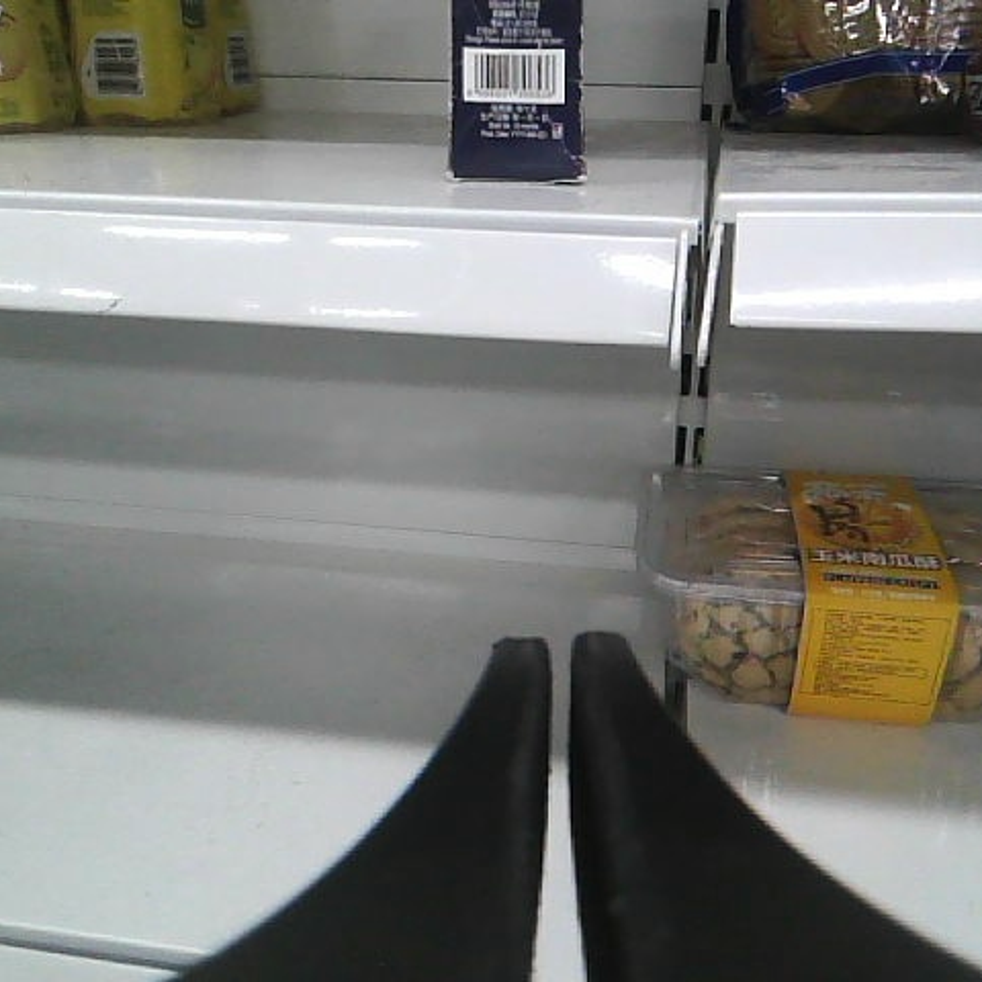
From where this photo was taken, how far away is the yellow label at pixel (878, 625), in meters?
The depth of the yellow label at pixel (878, 625) is 0.502 m.
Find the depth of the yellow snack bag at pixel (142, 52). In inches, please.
In this image, the depth of the yellow snack bag at pixel (142, 52) is roughly 19.2 in.
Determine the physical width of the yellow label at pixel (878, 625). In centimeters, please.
The width across the yellow label at pixel (878, 625) works out to 7.2 cm.
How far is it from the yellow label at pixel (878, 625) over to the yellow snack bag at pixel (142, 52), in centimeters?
The 3D distance between the yellow label at pixel (878, 625) and the yellow snack bag at pixel (142, 52) comes to 45.2 cm.
